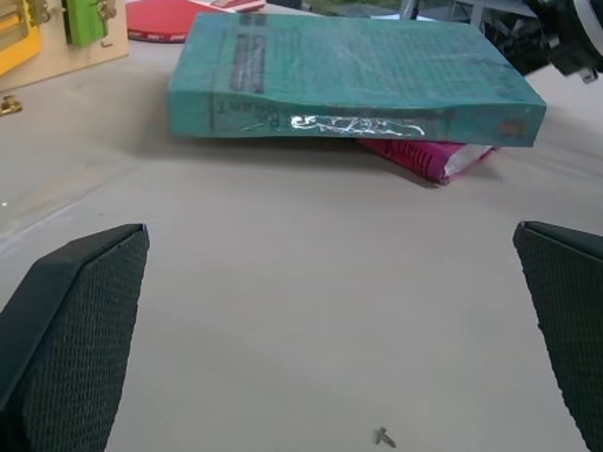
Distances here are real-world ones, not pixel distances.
I'd like to know the distance between the spot at (21, 173) and the spot at (589, 187).
36.1 cm
I need the actual distance from the spot at (171, 106) to the spot at (116, 231), not the on-screen one.
25.3 cm
Tell me the distance from the camera to the spot at (118, 138).
35.9 cm
Guess how far the spot at (589, 187) is from the lens.
36.4 cm
How far is the spot at (171, 106) beyond the spot at (116, 231) as seen from the camera?
23.7 cm
Is the spot at (92, 342) out past 13 cm from the camera? Yes or no?
No
